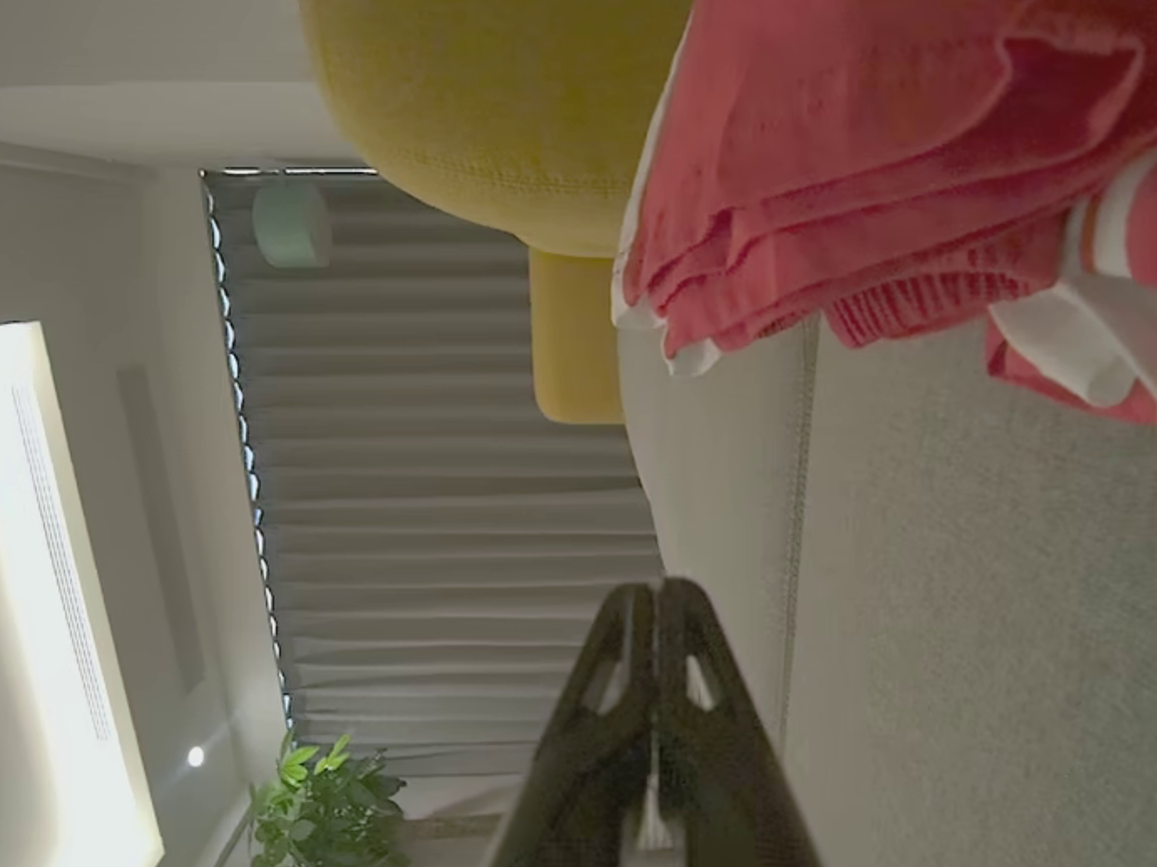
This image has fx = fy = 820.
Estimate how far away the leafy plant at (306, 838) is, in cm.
352.7
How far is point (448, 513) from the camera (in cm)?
406.5
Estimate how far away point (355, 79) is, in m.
0.491
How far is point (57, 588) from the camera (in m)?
2.905
